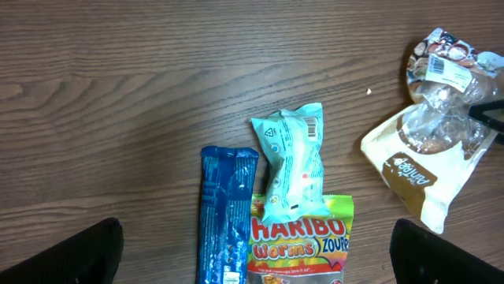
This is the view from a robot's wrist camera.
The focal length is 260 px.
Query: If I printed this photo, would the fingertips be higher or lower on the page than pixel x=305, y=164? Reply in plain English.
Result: The fingertips are lower in the photo.
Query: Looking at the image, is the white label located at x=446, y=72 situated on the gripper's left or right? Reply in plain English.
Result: To center on the white label located at x=446, y=72, the arm must translate right.
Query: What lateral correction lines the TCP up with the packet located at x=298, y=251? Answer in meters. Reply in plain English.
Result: With respect to the gripper tips, the lateral displacement of the packet located at x=298, y=251 is 0.048 meters to the right.
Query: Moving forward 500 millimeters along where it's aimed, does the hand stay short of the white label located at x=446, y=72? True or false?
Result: false
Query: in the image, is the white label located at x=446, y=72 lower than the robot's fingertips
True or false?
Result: False.
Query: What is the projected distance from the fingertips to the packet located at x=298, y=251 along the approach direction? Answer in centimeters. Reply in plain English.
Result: Along where the gripper points, the separation between its tips and the packet located at x=298, y=251 is 11.9 centimeters.
